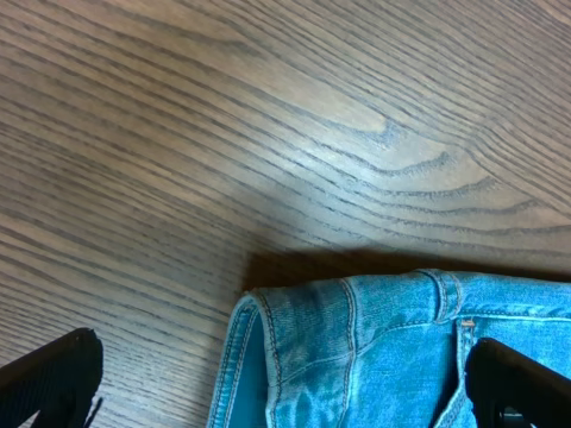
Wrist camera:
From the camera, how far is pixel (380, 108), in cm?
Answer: 20.1 centimetres
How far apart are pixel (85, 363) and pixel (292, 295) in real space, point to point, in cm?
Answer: 9.5 centimetres
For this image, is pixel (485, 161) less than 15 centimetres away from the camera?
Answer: no
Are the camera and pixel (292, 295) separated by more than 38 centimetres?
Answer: no
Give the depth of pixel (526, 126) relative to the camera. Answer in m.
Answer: 0.214 metres
